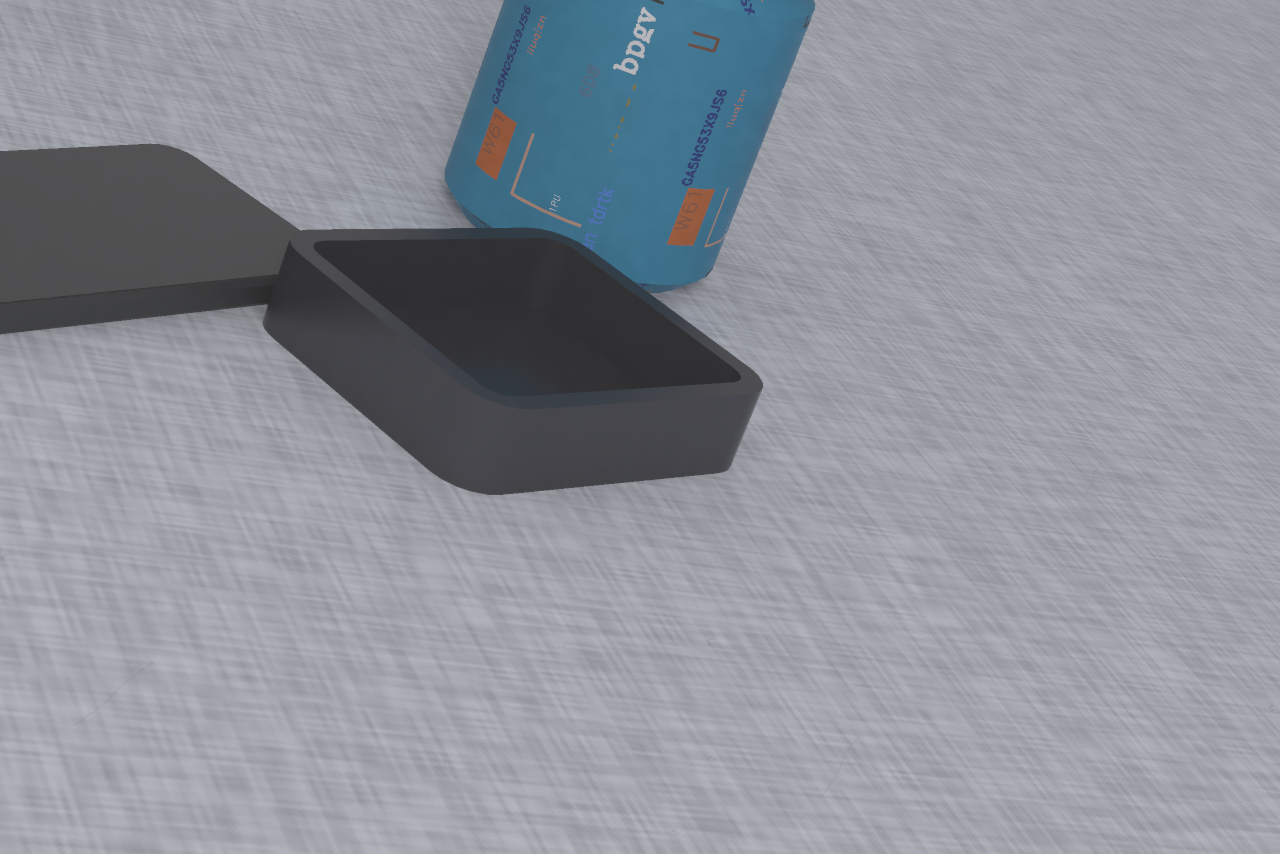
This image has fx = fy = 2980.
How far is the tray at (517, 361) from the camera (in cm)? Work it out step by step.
True span: about 11.4 cm
Edge pixels: (300, 361), (741, 361)
Apparent span = 741 - 300 = 441 px
Distance = focal length * true span / apparent span = 2980 * 11.4 / 441 = 77.0 cm
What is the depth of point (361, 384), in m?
0.704
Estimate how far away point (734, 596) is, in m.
0.687
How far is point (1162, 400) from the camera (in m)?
0.917
